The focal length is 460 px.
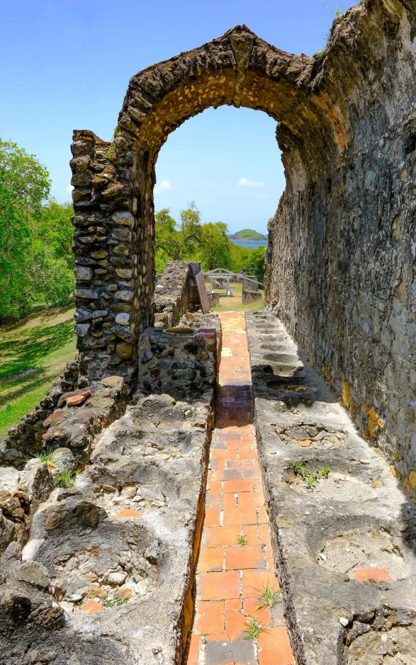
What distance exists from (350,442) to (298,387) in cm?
166

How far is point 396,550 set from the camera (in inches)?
114

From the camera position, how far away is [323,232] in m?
6.03

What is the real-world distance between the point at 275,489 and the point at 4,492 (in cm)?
189

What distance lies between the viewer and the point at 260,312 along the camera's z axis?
41.6 feet

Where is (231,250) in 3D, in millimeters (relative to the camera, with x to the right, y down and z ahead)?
(2687, -9418, 52853)

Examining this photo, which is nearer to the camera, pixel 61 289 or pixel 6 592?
pixel 6 592

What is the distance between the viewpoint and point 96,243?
5.55 m

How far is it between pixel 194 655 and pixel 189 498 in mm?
1045

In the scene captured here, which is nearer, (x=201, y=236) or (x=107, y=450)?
(x=107, y=450)

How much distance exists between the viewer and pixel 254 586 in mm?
2973

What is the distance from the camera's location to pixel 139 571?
289 cm

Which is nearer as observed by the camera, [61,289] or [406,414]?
[406,414]

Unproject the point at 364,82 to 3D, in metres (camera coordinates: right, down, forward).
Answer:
(1.31, -2.09, 3.85)

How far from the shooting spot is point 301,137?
6292 millimetres

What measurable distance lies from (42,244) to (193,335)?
609 inches

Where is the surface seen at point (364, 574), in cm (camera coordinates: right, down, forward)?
(94, 145, 276)

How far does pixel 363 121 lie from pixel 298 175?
3.56 m

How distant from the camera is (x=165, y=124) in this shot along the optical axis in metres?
6.09

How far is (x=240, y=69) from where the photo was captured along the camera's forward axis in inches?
203

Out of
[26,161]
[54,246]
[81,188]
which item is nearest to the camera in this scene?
[81,188]

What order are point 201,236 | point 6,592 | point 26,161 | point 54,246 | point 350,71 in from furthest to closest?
point 201,236 > point 54,246 > point 26,161 > point 350,71 > point 6,592

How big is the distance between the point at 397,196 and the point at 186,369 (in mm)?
3382
